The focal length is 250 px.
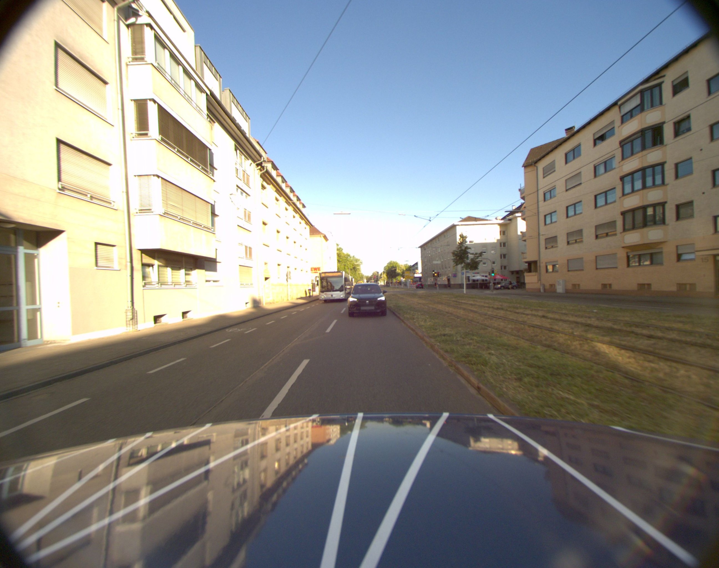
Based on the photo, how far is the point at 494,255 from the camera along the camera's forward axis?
57312 mm

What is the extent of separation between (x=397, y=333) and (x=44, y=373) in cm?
860

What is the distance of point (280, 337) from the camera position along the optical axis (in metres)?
8.33

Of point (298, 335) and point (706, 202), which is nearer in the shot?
point (298, 335)

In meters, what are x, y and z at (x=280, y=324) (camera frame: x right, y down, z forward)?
(-3.60, 1.70, 11.26)

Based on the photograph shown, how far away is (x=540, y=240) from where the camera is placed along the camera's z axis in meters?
30.4

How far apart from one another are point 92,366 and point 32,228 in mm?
4063

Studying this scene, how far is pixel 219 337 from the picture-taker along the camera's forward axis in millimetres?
8980

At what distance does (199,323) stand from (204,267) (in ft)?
10.8

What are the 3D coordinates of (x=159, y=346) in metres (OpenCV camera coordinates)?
(-5.82, 1.74, 7.31)

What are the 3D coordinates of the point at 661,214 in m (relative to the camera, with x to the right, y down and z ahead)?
(21.13, -5.10, 17.77)

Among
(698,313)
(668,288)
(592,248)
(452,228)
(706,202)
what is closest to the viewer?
(698,313)

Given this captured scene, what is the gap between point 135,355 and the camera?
21.1 ft

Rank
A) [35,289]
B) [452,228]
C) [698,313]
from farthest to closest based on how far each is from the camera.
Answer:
[452,228]
[698,313]
[35,289]

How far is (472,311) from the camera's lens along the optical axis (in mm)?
14531

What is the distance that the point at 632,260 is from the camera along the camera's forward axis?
66.1ft

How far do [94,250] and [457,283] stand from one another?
194 feet

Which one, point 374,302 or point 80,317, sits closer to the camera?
point 80,317

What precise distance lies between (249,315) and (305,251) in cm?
2330

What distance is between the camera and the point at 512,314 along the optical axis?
40.5 feet

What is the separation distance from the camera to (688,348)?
5.92m

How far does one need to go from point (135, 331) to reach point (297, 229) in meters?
25.4

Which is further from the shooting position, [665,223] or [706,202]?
[665,223]
